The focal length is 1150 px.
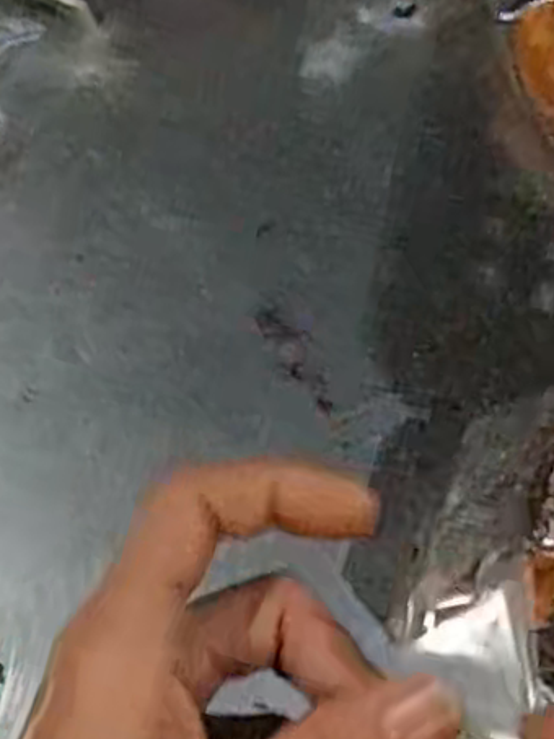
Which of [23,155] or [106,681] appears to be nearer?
[106,681]

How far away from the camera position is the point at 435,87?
2.055 feet

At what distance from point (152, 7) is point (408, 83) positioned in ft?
0.446

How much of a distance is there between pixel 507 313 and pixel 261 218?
125 millimetres

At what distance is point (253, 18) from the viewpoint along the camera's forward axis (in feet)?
2.002

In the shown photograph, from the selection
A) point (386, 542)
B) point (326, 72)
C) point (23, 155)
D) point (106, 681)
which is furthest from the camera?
point (326, 72)

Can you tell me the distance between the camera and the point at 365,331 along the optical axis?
546mm

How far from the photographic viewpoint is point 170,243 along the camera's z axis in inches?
21.84

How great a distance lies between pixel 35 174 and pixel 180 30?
0.379ft

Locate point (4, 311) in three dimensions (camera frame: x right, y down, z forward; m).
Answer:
(-0.124, -0.026, 0.523)

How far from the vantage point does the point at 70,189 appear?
0.555m

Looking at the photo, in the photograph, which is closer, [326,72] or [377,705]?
[377,705]

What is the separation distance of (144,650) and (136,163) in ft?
1.278

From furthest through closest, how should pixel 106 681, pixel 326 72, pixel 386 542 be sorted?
pixel 326 72
pixel 386 542
pixel 106 681

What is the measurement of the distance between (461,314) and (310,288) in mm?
72

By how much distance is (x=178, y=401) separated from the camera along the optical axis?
0.517m

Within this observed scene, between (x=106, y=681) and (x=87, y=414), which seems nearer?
(x=106, y=681)

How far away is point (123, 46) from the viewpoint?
60.2 centimetres

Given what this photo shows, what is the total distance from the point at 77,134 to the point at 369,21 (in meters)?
0.161

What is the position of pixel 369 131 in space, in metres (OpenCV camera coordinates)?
(0.046, -0.121, 0.622)

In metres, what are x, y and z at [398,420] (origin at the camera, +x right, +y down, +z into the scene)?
(0.053, 0.024, 0.521)

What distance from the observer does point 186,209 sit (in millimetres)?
566

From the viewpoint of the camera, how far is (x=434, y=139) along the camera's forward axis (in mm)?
621
